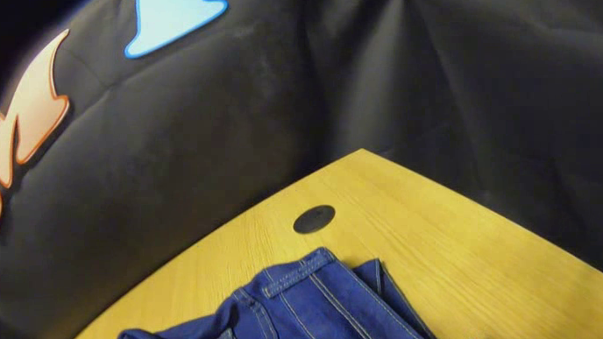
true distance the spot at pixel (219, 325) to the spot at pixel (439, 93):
66.5 cm
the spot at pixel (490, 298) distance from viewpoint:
13.6 cm
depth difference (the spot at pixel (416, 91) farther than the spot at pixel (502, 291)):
44.6 cm
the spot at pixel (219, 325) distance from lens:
21.0 cm
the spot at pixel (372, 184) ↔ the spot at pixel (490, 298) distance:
24.2 cm
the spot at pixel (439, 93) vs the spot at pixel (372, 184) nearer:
the spot at pixel (372, 184)
